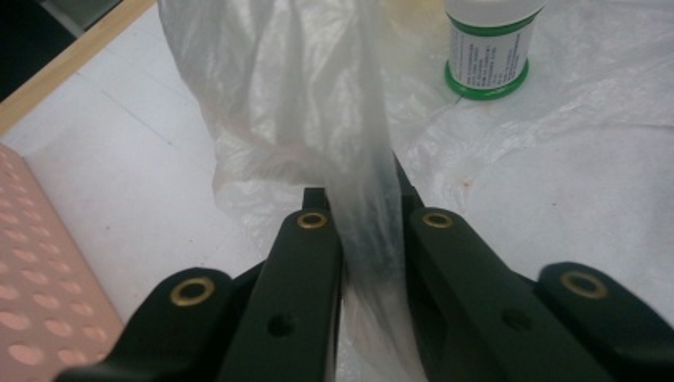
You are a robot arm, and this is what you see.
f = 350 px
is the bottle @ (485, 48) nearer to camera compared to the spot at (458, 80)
Yes.
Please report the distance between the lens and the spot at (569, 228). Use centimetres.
That's 13.0 cm.
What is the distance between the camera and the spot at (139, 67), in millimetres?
Somewhere near 263 mm.
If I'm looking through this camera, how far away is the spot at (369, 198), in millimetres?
Its depth is about 85 mm.
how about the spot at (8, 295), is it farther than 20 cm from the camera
No.
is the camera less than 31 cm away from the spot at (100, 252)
Yes.
